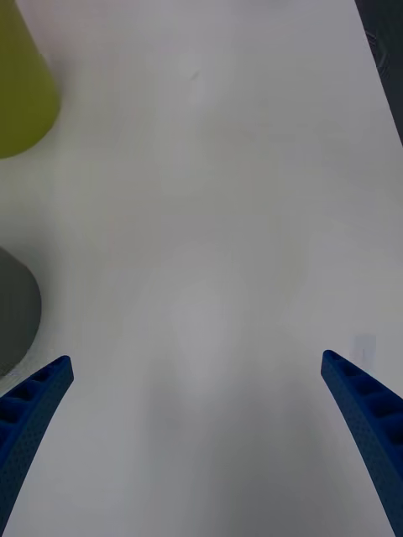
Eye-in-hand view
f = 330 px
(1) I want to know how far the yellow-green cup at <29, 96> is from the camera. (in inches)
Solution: 15.4 in.
